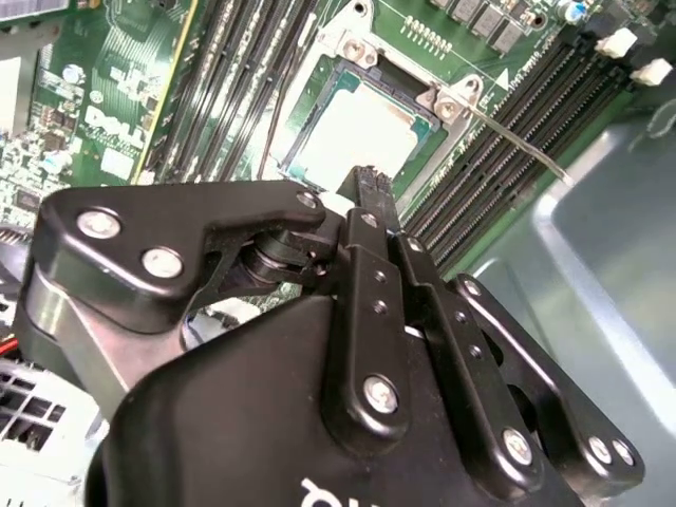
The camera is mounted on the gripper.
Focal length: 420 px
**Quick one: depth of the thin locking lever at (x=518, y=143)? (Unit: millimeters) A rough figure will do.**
188 mm

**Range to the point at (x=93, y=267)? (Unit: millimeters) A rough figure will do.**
64 mm

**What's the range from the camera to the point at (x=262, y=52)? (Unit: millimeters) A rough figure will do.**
169 mm

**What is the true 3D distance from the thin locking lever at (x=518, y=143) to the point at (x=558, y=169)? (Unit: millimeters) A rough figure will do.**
26 mm

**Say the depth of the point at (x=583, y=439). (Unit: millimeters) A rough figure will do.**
89 mm

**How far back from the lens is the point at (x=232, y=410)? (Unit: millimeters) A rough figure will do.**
59 mm

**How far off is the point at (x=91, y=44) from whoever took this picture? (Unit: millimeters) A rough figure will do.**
171 mm

